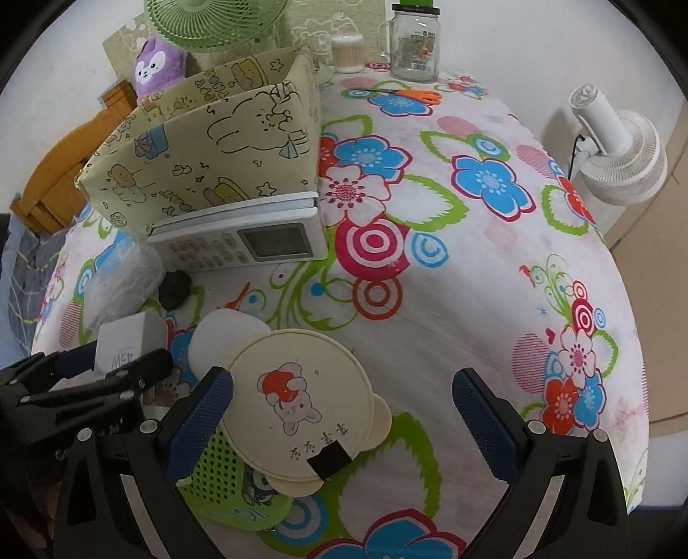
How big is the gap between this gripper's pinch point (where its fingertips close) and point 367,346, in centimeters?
2.0

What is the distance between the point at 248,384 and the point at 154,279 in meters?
0.124

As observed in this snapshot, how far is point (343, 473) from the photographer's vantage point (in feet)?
0.372

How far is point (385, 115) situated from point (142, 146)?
9.84 inches

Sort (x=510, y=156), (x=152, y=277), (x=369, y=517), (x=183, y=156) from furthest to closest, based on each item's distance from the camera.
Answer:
(x=510, y=156)
(x=152, y=277)
(x=183, y=156)
(x=369, y=517)

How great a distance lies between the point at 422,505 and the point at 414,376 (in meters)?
0.074

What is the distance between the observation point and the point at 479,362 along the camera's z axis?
131 millimetres

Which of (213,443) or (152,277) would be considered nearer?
(213,443)

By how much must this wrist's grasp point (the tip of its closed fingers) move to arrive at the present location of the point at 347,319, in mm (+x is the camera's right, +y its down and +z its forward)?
(2, -22, 21)

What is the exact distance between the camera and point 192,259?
163mm

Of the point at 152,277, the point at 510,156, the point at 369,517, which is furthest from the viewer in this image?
the point at 510,156

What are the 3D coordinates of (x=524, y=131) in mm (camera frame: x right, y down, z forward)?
(238, -213, 235)

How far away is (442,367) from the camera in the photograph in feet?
0.436

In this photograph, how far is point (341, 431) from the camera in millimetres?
105

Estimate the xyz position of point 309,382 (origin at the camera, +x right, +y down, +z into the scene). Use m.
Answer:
(-0.015, 0.039, 0.113)

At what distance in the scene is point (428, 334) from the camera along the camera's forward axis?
14.2 cm

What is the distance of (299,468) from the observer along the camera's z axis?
97mm

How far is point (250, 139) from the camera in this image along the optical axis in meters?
0.133

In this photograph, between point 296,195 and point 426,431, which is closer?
point 426,431

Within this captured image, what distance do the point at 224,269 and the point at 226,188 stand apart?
0.191 feet

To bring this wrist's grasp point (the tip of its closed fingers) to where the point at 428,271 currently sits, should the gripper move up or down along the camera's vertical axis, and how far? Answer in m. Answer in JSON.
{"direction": "up", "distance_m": 0.051}

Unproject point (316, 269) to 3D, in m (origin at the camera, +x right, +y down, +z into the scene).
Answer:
(-0.016, -0.016, 0.167)

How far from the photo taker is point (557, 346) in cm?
12.7

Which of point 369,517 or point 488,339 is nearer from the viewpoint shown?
point 369,517

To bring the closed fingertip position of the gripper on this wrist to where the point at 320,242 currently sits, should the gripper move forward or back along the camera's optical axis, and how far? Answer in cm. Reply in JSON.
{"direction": "forward", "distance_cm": 2.5}

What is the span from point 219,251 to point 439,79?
0.441 m

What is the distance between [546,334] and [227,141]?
0.232 m
